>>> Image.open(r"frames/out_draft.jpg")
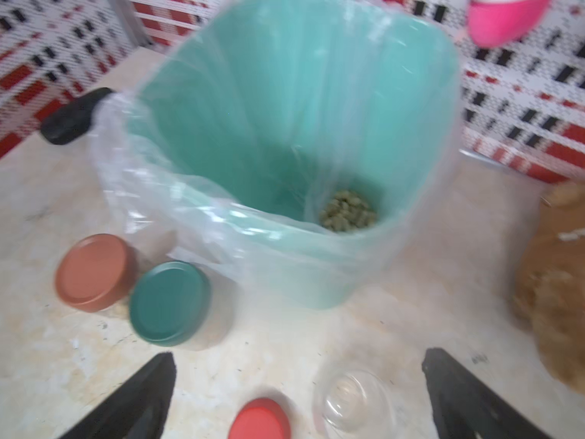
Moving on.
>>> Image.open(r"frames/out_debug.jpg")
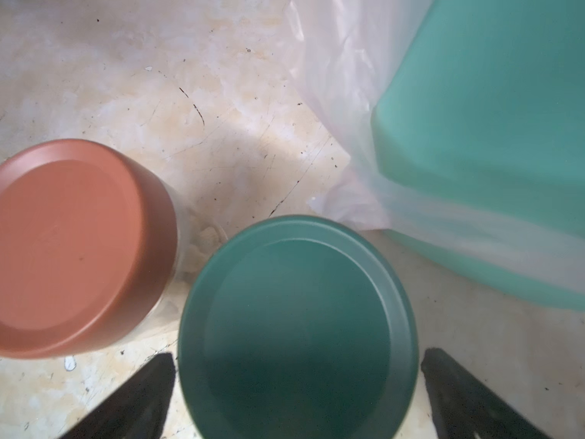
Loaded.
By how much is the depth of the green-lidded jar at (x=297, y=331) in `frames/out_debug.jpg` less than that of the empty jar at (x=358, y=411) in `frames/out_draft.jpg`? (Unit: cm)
23 centimetres.
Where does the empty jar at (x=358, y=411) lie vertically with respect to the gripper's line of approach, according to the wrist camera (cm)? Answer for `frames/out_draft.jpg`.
Down 24 centimetres.
